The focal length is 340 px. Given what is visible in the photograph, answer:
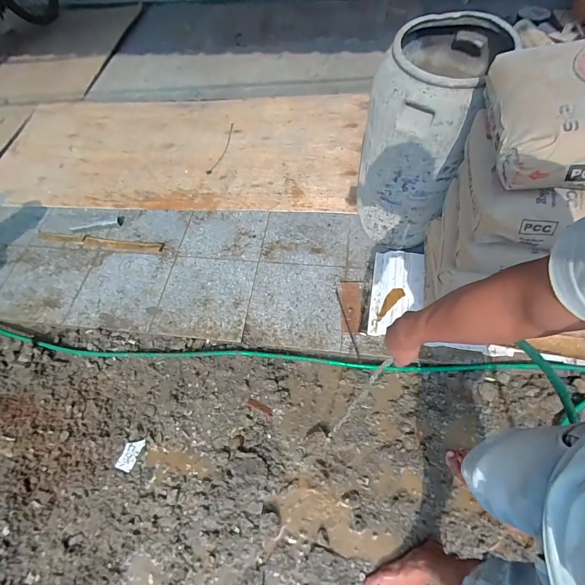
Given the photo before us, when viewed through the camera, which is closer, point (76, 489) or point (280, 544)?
point (280, 544)

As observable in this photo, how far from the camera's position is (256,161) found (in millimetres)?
1890

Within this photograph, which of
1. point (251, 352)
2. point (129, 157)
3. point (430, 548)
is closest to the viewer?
point (430, 548)

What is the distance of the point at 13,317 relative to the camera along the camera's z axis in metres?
1.497

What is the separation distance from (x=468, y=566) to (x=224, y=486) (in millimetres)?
737

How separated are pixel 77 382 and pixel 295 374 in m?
0.868

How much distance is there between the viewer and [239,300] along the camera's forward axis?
1.461 meters

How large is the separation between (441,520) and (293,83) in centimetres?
245.1

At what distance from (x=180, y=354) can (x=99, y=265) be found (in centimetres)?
63.3

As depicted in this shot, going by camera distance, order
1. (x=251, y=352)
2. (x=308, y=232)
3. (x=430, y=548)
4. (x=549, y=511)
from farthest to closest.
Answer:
(x=308, y=232), (x=251, y=352), (x=430, y=548), (x=549, y=511)

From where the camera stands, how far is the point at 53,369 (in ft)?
4.555

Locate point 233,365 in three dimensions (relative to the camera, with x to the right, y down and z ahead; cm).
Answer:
(-23.1, 28.9, 135.4)

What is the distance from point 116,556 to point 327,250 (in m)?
1.348

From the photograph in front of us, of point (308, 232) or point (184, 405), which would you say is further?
point (308, 232)

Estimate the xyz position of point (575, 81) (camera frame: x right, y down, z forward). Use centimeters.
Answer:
(51.0, -37.9, 61.8)

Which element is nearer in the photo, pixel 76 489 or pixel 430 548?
pixel 430 548

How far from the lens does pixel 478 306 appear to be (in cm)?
43.3

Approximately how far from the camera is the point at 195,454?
1.236m

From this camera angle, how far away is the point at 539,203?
0.668m

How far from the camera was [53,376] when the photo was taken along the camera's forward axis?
1.378m

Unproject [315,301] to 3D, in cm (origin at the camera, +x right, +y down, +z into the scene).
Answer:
(9.7, 3.8, 143.5)

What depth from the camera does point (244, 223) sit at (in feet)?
5.447

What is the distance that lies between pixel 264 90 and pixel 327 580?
2539 mm
